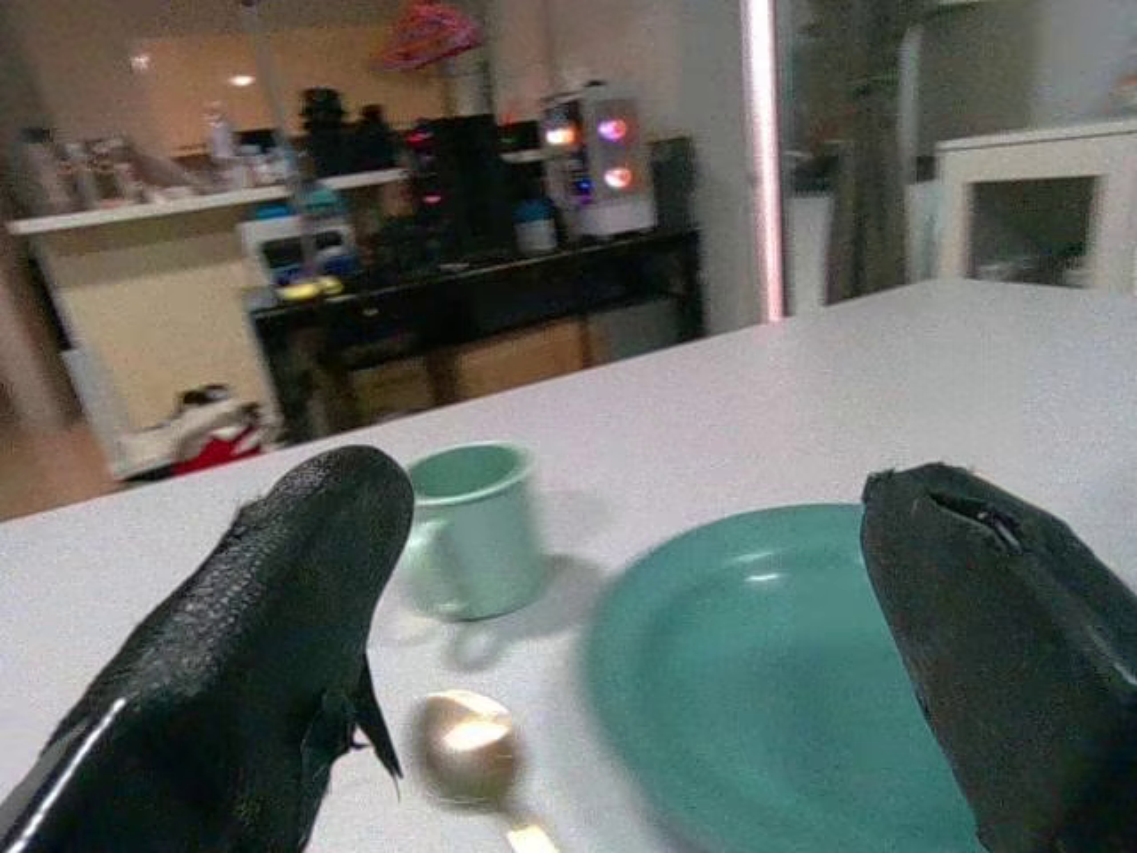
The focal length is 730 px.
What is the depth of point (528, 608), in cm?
39.2
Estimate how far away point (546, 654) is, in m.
0.35
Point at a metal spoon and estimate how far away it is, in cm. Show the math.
Location: (468, 747)
Edge pixels: (436, 793), (520, 764)
Span in the image = √((520 − 436)² + (793 − 764)²) = 89 px
Real span ≈ 3.3 cm
Distance from the camera = focal length × real span / span in the image = 730 × 3.3 / 89 = 27.1 cm
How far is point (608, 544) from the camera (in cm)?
44.5
